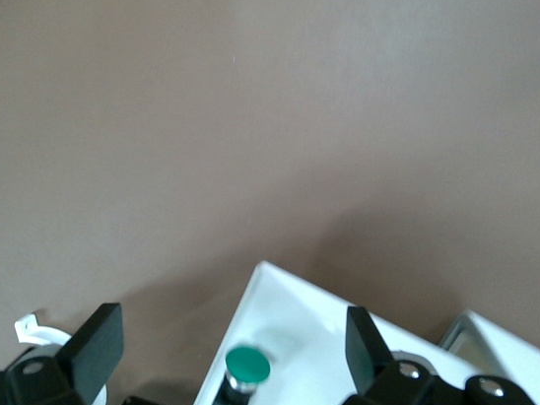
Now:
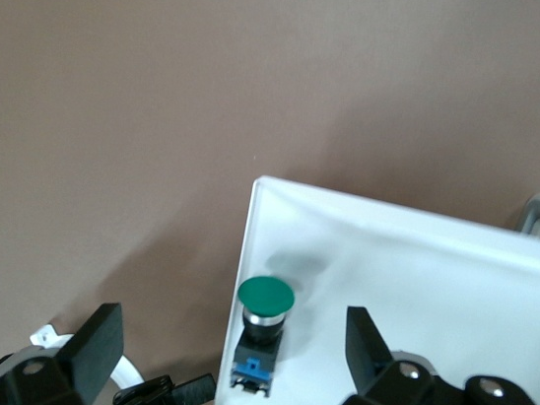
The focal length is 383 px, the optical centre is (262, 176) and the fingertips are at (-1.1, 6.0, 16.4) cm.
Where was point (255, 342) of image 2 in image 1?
[228, 401]
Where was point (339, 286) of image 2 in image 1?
[310, 364]
